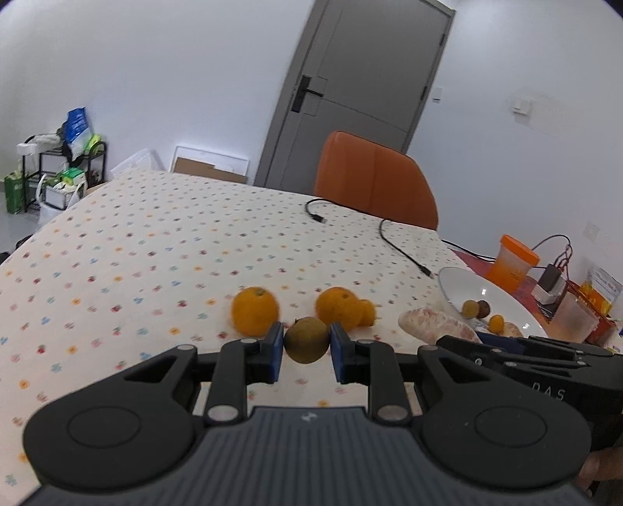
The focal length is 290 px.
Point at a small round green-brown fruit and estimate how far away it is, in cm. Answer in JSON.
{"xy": [306, 341], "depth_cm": 14.0}
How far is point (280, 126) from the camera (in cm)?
159.1
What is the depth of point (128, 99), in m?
1.307
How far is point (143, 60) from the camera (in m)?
1.206
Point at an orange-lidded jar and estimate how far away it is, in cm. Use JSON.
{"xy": [516, 259], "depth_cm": 48.5}
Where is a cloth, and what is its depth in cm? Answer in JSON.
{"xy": [139, 271], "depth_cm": 23.9}
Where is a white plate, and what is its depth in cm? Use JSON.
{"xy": [459, 285], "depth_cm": 39.7}
